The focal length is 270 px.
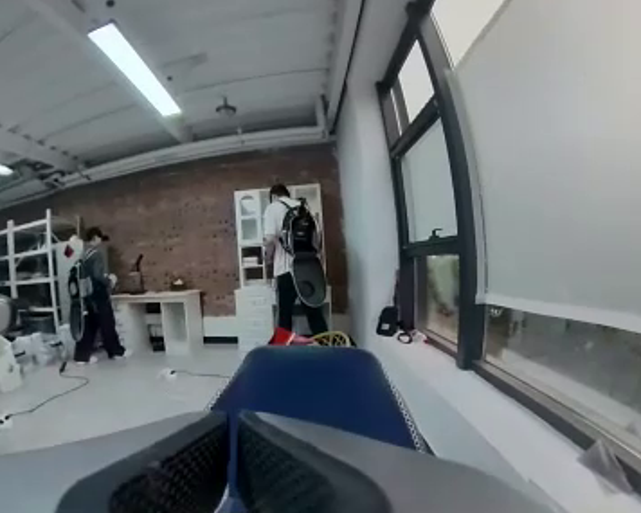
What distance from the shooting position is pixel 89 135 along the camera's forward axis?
269.8cm

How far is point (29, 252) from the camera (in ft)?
8.499

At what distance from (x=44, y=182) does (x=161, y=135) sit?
2240mm

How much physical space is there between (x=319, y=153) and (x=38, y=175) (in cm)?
443.3

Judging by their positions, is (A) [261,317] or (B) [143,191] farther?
(B) [143,191]

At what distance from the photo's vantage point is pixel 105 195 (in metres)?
3.350

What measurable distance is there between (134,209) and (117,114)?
4.728 feet

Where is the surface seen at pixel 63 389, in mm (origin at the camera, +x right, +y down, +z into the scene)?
(-2256, 1230, 1582)

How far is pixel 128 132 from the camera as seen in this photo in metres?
2.958

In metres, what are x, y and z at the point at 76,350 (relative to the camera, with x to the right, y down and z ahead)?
(-2.909, 1.148, 2.332)

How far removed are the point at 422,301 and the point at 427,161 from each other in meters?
1.168

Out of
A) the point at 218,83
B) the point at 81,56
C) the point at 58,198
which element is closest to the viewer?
the point at 81,56

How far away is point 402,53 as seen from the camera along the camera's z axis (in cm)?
209.8

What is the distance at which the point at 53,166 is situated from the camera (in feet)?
9.274

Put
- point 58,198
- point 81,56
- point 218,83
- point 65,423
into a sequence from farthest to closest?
point 58,198 → point 218,83 → point 81,56 → point 65,423

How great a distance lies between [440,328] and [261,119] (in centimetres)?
325.6

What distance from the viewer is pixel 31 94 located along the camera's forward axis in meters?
1.577

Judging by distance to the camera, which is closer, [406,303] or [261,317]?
[406,303]

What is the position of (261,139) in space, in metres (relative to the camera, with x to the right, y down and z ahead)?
(-0.682, -1.506, 3.331)

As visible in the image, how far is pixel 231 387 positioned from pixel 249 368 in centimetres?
6.2

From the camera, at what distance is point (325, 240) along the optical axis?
3696 mm

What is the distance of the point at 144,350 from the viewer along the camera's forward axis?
117.97 inches

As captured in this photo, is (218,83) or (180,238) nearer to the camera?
(218,83)
